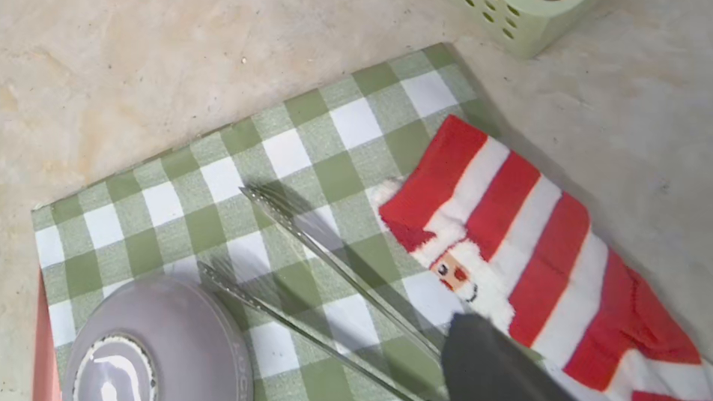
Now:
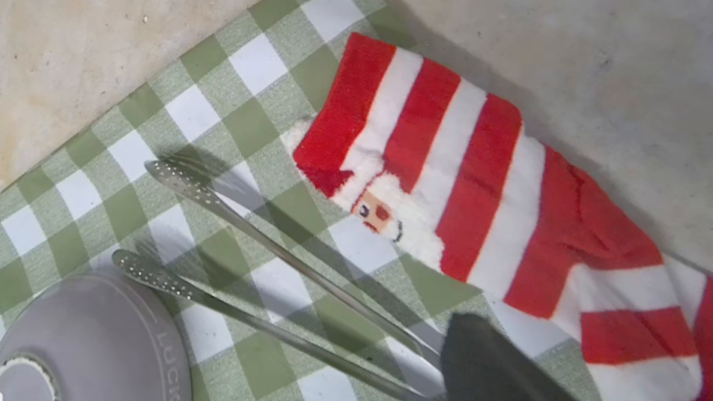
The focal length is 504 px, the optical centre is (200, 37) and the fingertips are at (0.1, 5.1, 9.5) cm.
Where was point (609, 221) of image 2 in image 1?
[659, 319]
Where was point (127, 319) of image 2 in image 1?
[208, 324]
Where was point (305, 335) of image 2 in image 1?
[370, 370]
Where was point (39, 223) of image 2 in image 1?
[119, 222]
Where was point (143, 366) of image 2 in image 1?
[216, 370]
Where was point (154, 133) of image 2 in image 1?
[247, 164]
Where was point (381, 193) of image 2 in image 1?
[461, 257]
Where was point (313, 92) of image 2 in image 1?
[402, 158]
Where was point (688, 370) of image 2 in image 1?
out of view
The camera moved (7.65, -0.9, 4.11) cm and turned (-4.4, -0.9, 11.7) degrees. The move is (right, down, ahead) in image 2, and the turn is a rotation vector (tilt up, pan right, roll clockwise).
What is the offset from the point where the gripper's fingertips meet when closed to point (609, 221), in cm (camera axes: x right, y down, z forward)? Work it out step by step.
Same point in image 1: (659, 319)
Lens distortion: small
With the camera's turn undone = (659, 319) rotated by (4.4, 0.9, -11.7) degrees = (702, 178)
Shift in x = 702 − 609 = 93 px
Pixels from centre = 702 − 200 = 502 px
Depth = (focal length × move right − pixels from centre × move ahead) / shift = (504 × 7.65 − 502 × 4.11) / 93 = (3855.6 − 2063.22) / 93 = 1792.38 / 93 = 19.3 cm
Right of the camera ≈ 15.7 cm
Down from the camera ≈ 6.6 cm
From the fingertips = (right, down, depth) − fingertips = (15.7, 6.6, 19.3) − (0.1, 5.1, 9.5) = (15.6, 1.5, 9.8) cm
Would closing now pinch that exact spot? no
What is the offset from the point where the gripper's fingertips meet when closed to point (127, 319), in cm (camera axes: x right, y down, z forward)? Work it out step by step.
Same point in image 1: (208, 324)
Lens distortion: small
With the camera's turn undone = (208, 324) rotated by (4.4, 0.9, -11.7) degrees = (267, 267)
Shift in x = 267 − 127 = 140 px
Pixels from centre = 267 − 200 = 67 px
Depth = (focal length × move right − pixels from centre × move ahead) / shift = (504 × 7.65 − 67 × 4.11) / 140 = (3855.6 − 275.37) / 140 = 3580.23 / 140 = 25.6 cm
Right of the camera ≈ -3.7 cm
Down from the camera ≈ 13.3 cm
From the fingertips = (right, down, depth) − fingertips = (-3.7, 13.3, 25.6) − (0.1, 5.1, 9.5) = (-3.8, 8.2, 16.1) cm
Would closing now pinch that exact spot? no
